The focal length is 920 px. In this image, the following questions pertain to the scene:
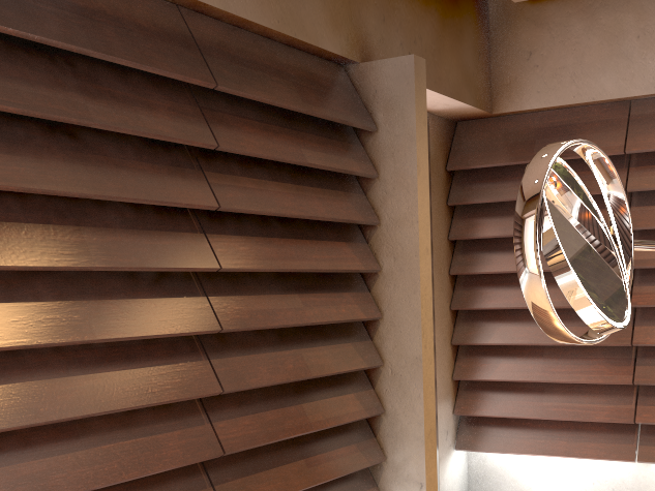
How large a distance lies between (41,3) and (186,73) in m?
0.49

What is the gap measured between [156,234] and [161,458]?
0.64m

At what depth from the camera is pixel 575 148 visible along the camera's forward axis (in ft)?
2.71

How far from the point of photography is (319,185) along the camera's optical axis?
11.4ft

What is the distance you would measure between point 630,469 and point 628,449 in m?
0.20

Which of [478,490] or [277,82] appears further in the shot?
[478,490]

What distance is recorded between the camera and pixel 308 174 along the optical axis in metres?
3.46

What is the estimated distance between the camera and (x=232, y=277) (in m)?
3.05

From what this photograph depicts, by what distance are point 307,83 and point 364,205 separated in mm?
549

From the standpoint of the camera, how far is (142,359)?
267 cm

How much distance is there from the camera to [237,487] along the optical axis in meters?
2.94

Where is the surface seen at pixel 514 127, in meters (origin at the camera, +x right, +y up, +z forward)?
(1.00, 0.63, 4.87)

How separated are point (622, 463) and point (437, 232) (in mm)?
1525

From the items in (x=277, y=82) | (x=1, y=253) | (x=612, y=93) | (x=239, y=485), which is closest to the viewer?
(x=1, y=253)

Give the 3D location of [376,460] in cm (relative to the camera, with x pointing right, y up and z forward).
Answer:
(19, -84, 359)

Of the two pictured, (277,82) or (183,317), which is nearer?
(183,317)

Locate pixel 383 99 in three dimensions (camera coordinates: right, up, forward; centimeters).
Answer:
(23, 59, 371)

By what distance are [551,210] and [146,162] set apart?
6.88 feet

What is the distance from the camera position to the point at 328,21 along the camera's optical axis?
11.8ft

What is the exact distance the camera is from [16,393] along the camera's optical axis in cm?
228

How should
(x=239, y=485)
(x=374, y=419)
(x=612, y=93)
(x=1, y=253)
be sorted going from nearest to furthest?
1. (x=1, y=253)
2. (x=239, y=485)
3. (x=374, y=419)
4. (x=612, y=93)

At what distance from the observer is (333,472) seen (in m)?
3.34

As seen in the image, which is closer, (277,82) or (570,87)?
(277,82)
